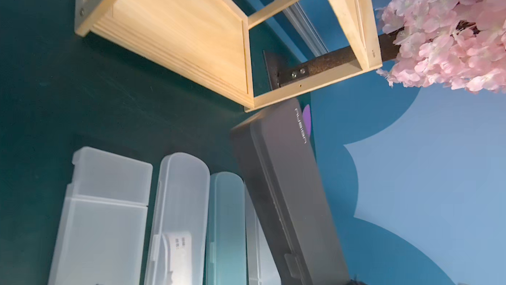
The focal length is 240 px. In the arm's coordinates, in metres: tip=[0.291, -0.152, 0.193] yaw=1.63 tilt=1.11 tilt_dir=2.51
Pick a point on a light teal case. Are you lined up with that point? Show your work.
Light teal case: pixel (225, 252)
Spot straight below the gripper: (69, 253)
Gap right in the picture ≈ 0.201 m
Gap up in the picture ≈ -0.017 m
Picture right, in the arm's axes = (cos(yaw), sin(yaw)) = (cos(1.63), sin(1.63)) = (-0.059, 0.998)
Picture up, in the arm's axes = (-sin(yaw), cos(yaw)) = (-0.998, -0.059)
Move = gap right × picture right + gap up × picture up = 0.201 × (-0.059, 0.998) + (-0.017) × (-0.998, -0.059) = (0.005, 0.202) m
Goal = tip + move = (0.291, -0.152) + (0.005, 0.202) = (0.296, 0.050) m
Distance to move = √(0.005² + 0.202²) = 0.202 m
Lined up (within 0.02 m)? 0.202 ≥ 0.02, so no
